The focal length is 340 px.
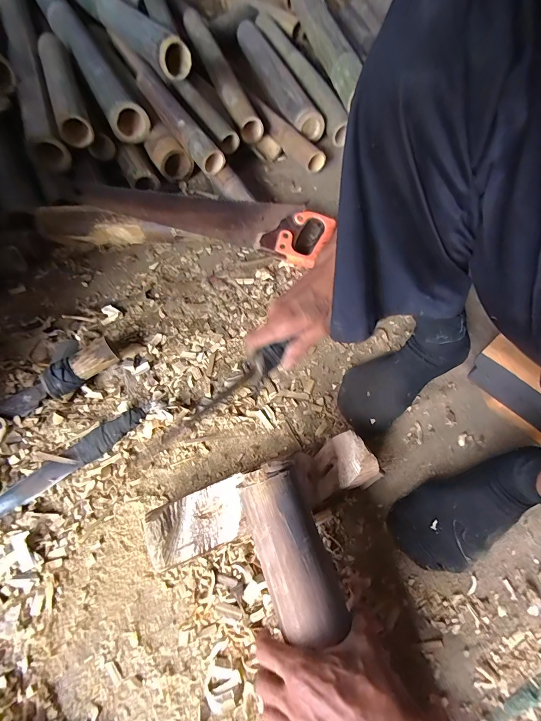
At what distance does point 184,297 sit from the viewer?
0.62m

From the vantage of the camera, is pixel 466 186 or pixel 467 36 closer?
pixel 467 36

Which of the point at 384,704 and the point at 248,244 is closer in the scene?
the point at 384,704

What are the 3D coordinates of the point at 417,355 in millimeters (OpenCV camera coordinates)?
(218, -7, 500)

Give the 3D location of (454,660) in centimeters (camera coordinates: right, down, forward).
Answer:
(21.7, 35.4, 38.4)

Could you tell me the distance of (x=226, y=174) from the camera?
27.05 inches

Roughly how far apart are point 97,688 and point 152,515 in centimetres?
18.5

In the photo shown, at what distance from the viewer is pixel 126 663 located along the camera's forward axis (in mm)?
375

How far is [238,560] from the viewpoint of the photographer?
42.2cm

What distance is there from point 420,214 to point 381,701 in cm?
39.8

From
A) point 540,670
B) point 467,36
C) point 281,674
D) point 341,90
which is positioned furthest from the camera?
point 341,90

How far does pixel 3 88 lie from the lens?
2.316 feet

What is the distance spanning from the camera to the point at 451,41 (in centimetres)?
19.9

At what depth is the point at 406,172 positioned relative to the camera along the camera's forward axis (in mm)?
269

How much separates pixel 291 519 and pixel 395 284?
29.0 centimetres

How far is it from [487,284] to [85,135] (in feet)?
2.50

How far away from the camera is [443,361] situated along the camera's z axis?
495 mm

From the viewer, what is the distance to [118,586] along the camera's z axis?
1.356 ft

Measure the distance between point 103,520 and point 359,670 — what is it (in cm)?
34.6

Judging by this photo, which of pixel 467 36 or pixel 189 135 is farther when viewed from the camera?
pixel 189 135

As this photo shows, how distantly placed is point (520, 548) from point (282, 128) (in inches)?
35.36

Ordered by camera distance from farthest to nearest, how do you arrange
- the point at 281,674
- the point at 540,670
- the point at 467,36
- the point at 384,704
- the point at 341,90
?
the point at 341,90, the point at 540,670, the point at 281,674, the point at 384,704, the point at 467,36

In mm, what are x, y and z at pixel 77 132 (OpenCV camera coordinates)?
(-368, -434, 660)
